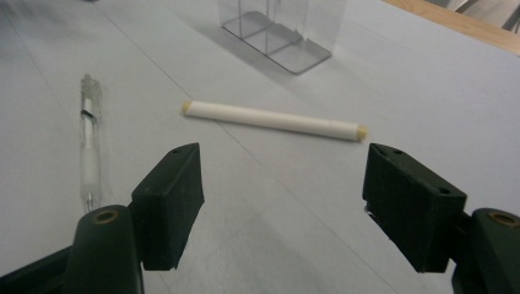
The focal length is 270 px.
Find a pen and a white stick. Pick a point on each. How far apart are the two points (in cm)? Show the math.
Pen: pixel (91, 91), depth ≈ 23.2 cm
White stick: pixel (328, 128), depth ≈ 20.5 cm
Difference across the image ≈ 20.3 cm
Depth difference = 23.2 - 20.5 = 2.7 cm
Total distance = √(difference across the image² + depth difference²) = √(20.3² + 2.7²) = 20.5 cm
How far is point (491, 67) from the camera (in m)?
0.269
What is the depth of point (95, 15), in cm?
32.8
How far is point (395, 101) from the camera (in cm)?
23.8
